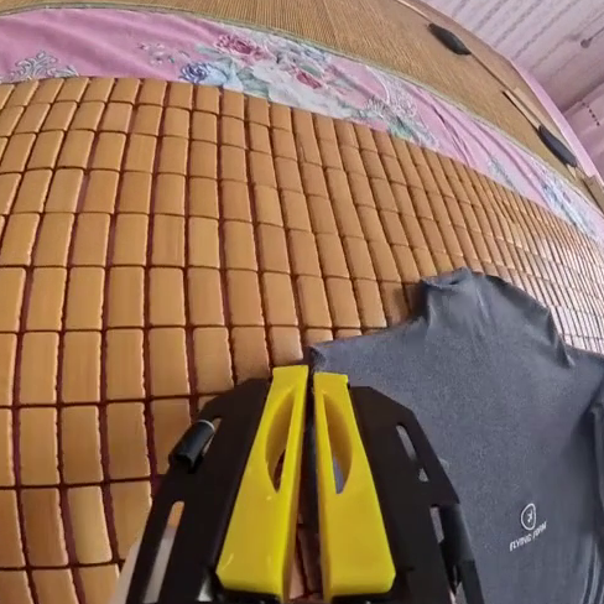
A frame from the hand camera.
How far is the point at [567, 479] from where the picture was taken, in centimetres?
29.0 cm
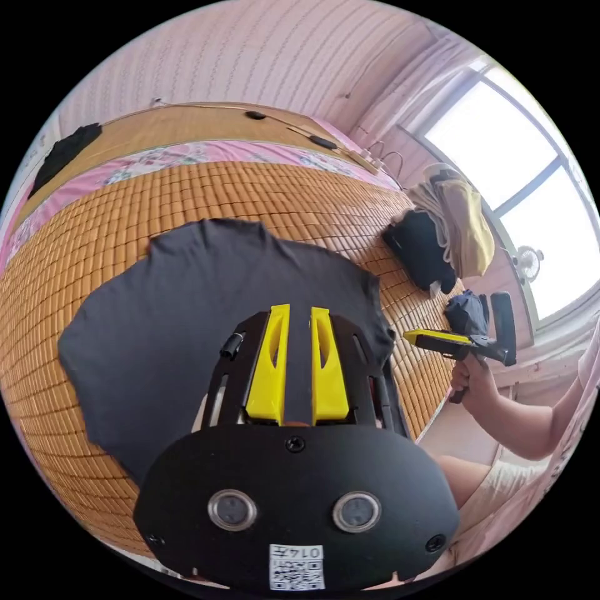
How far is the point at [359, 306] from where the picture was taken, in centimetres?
34.9 cm
